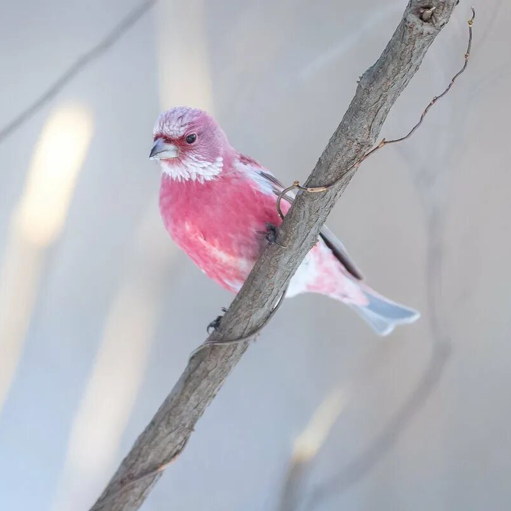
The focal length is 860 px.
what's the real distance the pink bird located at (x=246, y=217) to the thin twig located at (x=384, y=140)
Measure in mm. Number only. 84
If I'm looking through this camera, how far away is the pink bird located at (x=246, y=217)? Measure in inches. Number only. 16.0
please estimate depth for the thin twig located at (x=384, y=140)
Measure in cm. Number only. 34.9
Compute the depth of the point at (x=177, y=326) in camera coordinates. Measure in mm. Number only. 525
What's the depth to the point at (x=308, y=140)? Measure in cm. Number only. 53.8
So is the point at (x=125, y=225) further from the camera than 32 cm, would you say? Yep
